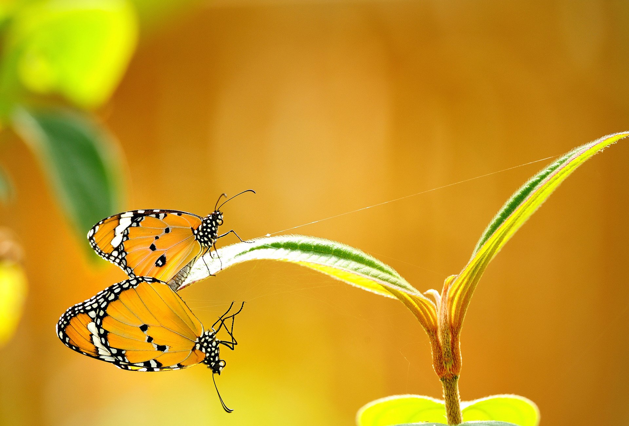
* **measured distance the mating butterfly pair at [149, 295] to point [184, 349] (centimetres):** 2.2
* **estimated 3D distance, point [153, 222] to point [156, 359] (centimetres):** 4.3
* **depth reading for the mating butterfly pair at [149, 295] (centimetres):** 15.2
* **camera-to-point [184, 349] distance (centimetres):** 16.7
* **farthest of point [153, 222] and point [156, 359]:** point [153, 222]
